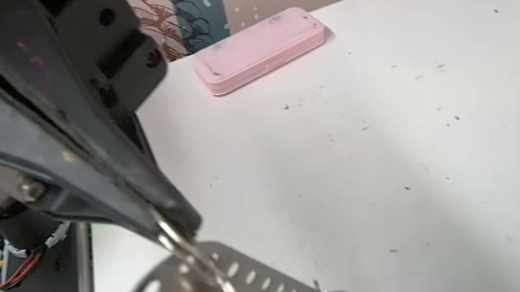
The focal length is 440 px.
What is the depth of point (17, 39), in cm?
11.6
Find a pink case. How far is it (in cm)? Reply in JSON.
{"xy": [267, 45], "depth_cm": 66.0}
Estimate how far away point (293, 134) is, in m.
0.56
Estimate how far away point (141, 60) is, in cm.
17.3
